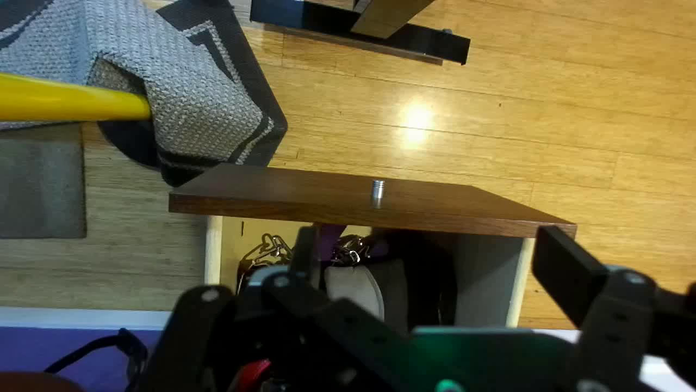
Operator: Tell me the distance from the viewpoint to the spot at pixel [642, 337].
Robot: Close to 0.085m.
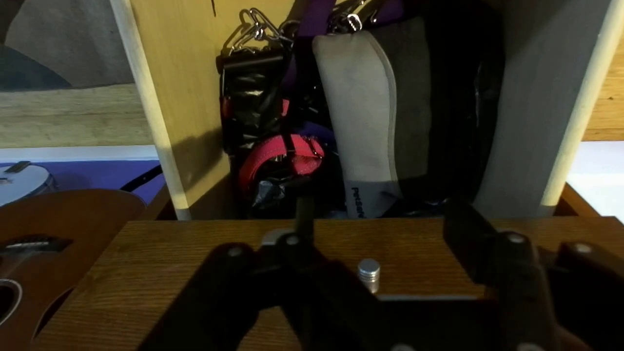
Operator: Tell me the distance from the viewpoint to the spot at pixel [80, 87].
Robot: Close to 1.330m.
